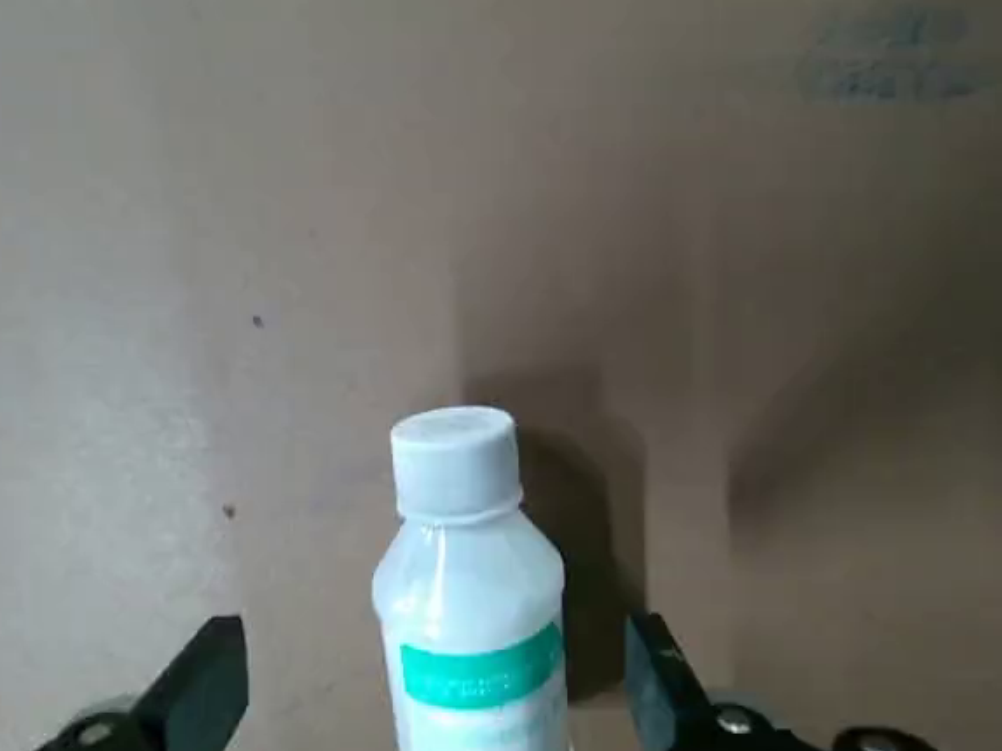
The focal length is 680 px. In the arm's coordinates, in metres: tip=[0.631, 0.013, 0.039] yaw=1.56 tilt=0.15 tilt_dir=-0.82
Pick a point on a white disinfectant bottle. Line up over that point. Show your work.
White disinfectant bottle: at (466, 585)
Going straight down, the gripper lands at: (441, 624)
Offset right in the picture ≈ 0.007 m
Offset up in the picture ≈ 0.013 m
Picture right, in the arm's axes = (cos(yaw), sin(yaw)) = (cos(1.56), sin(1.56)) = (0.011, 1.000)
Picture up, in the arm's axes = (-sin(yaw), cos(yaw)) = (-1.000, 0.011)
Move = offset right × picture right + offset up × picture up = 0.007 × (0.011, 1.000) + 0.013 × (-1.000, 0.011) = (-0.013, 0.007) m
Target = tip + move = (0.631, 0.013) + (-0.013, 0.007) = (0.618, 0.020) m
Length of the move = √((-0.013)² + 0.007²) = 0.015 m
Lined up before the move (within 0.02 m)? 0.015 < 0.02, so yes
